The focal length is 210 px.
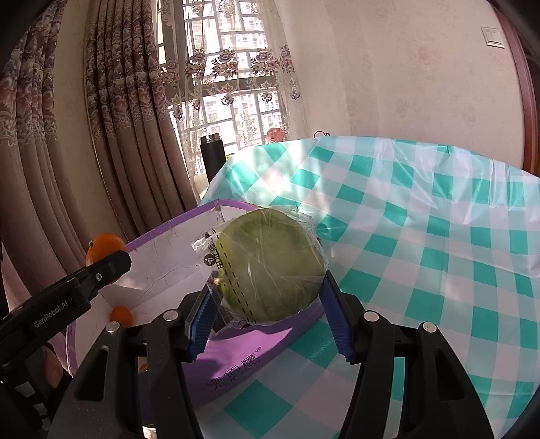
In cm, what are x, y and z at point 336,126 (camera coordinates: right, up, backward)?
(31.9, 48.1, -91.1)

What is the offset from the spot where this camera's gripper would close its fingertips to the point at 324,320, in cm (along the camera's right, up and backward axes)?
(6.9, -9.3, -12.1)

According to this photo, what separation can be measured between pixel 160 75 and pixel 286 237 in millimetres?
895

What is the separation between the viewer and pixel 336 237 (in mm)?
410

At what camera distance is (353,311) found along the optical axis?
0.264ft

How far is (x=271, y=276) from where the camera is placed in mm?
100

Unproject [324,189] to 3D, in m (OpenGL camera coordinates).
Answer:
(0.121, 0.079, -0.463)

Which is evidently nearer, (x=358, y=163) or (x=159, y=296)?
(x=159, y=296)

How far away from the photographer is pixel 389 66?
2.192 feet

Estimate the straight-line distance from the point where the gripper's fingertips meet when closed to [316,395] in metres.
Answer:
0.158

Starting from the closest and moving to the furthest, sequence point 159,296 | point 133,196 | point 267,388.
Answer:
point 267,388 < point 159,296 < point 133,196

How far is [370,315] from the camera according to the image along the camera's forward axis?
0.075 metres

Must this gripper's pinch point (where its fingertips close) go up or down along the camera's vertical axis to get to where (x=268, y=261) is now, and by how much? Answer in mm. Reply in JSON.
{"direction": "up", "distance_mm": 18}

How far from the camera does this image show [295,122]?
1.169m

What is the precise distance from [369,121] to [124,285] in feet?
3.751

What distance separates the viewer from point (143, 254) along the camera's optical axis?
32.0 centimetres

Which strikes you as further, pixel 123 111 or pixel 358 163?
pixel 123 111

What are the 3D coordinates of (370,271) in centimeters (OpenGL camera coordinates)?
(16.1, -7.9, -30.8)

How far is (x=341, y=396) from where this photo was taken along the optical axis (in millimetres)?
154

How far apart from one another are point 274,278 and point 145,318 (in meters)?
0.330

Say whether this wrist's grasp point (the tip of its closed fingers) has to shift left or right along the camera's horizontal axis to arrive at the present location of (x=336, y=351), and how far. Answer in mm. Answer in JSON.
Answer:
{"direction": "right", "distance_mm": 76}

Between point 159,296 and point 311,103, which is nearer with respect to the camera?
point 159,296

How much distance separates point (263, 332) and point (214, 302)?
4.25 inches

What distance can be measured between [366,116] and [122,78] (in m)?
1.117

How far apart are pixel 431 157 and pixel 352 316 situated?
19.54 inches

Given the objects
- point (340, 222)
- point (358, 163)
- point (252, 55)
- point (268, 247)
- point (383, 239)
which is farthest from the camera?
point (252, 55)

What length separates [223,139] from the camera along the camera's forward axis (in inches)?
44.59
